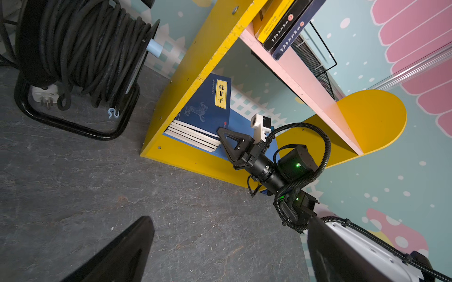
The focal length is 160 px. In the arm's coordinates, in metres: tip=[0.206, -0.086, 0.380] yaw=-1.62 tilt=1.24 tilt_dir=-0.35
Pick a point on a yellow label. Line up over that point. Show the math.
Yellow label: at (222, 84)
Where the gripper would land: (108, 255)
Gap right in the image ≈ 0.098 m
Gap up in the image ≈ 0.373 m
Image right, in the arm's axes = (cos(yaw), sin(yaw)) = (cos(-1.62), sin(-1.62)) = (-0.049, -0.999)
Image up, in the arm's axes = (-sin(yaw), cos(yaw)) = (0.999, -0.049)
Move = gap right × image right + gap up × image up = 0.098 × (-0.049, -0.999) + 0.373 × (0.999, -0.049) = (0.368, -0.116) m
New position = tip + move = (0.206, -0.086) + (0.368, -0.116) = (0.574, -0.202) m
Length of the move = √(0.368² + (-0.116)²) = 0.386 m
Lined up before moving (within 0.02 m)? 0.386 ≥ 0.02, so no
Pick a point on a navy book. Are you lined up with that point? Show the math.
Navy book: at (204, 113)
Where the gripper would land: (108, 255)
Gap right in the image ≈ 0.066 m
Gap up in the image ≈ 0.262 m
Image right, in the arm's axes = (cos(yaw), sin(yaw)) = (cos(-1.62), sin(-1.62)) = (-0.049, -0.999)
Image up, in the arm's axes = (-sin(yaw), cos(yaw)) = (0.999, -0.049)
Move = gap right × image right + gap up × image up = 0.066 × (-0.049, -0.999) + 0.262 × (0.999, -0.049) = (0.259, -0.079) m
New position = tip + move = (0.206, -0.086) + (0.259, -0.079) = (0.465, -0.165) m
Length of the move = √(0.259² + (-0.079)²) = 0.271 m
Lined up (within 0.02 m)? 0.271 ≥ 0.02, so no
